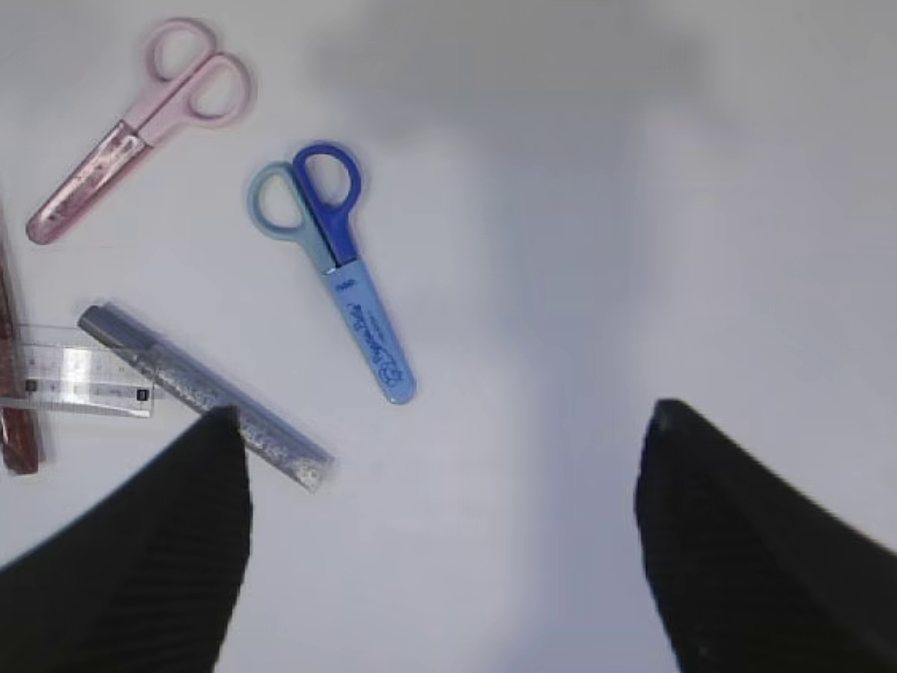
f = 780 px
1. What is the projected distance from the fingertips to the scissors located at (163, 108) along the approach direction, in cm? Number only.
25.3
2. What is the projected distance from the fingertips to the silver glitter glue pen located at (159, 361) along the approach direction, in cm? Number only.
20.4
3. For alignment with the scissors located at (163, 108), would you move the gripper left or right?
left
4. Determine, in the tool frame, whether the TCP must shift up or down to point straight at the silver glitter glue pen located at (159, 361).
down
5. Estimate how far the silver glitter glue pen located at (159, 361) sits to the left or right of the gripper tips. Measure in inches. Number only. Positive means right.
-4.8
